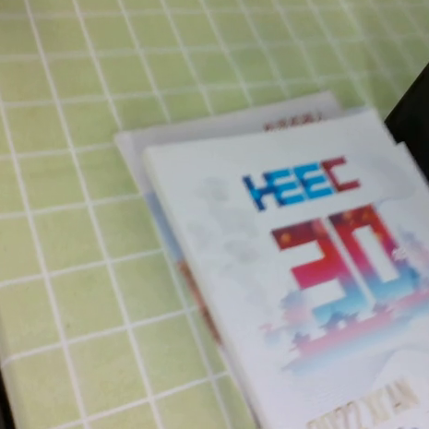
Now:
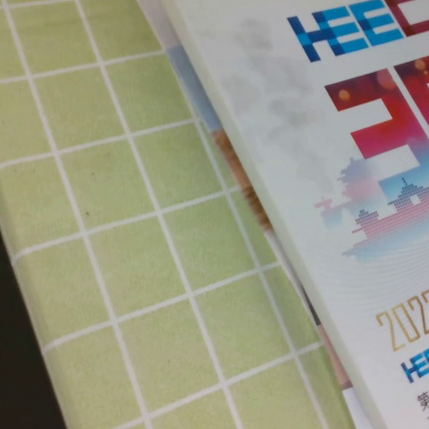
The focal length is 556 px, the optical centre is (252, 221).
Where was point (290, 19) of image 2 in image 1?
[244, 178]
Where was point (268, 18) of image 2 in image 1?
[228, 174]
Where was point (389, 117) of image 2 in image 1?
[322, 256]
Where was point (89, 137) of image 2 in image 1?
[74, 263]
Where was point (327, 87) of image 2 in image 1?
[272, 231]
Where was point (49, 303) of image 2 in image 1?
[27, 405]
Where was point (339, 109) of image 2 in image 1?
[281, 249]
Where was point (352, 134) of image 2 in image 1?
[291, 269]
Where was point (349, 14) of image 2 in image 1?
[291, 175]
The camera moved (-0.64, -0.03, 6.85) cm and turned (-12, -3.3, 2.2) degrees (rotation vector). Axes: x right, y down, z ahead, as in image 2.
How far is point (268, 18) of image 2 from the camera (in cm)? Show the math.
Match in image 1: (228, 174)
Lens distortion: small
With the camera's turn undone = (228, 174) rotated by (12, 3.3, -2.2) degrees = (256, 53)
Shift in y = 53 - 18 = 35 px
Pixels from centre = 53 - 221 = -168 px
Depth = (focal length * move down - pixels from centre * move ahead) / shift = (556 * (-0.03) - (-168) * 6.85) / 35 = (-16.68 - (-1150.8)) / 35 = 1134.12 / 35 = 32.4 cm
